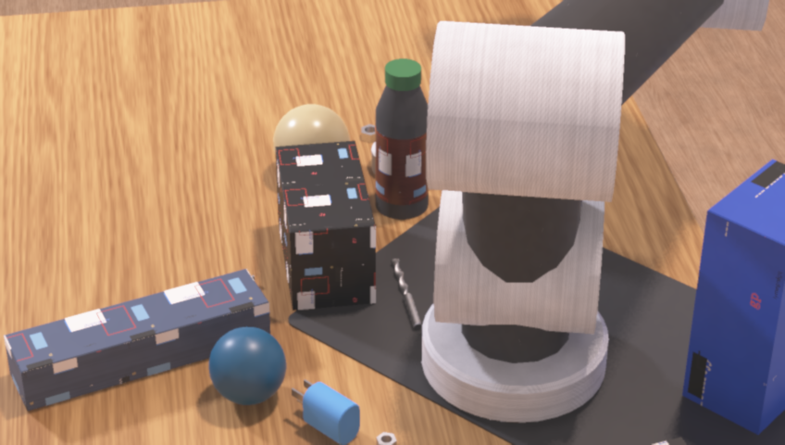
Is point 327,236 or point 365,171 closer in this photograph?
point 327,236

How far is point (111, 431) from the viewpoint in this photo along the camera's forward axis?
1246 millimetres

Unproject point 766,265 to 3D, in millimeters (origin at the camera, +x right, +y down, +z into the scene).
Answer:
(253, 29, 1166)

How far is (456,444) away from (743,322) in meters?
0.221

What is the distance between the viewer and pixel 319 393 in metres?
1.231

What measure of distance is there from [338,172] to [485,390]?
0.789 feet

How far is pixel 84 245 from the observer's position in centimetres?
143.0

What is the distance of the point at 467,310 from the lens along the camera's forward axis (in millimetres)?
1218

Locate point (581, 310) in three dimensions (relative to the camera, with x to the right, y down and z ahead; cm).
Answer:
(13.2, 6.1, 120.3)

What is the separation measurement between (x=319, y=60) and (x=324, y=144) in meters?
0.281

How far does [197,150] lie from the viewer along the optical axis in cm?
154.7

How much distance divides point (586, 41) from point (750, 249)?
0.217 metres

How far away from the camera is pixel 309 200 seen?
1347mm

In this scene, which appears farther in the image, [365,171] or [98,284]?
[365,171]

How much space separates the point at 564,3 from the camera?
116.9 cm

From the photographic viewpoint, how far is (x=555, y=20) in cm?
111.7
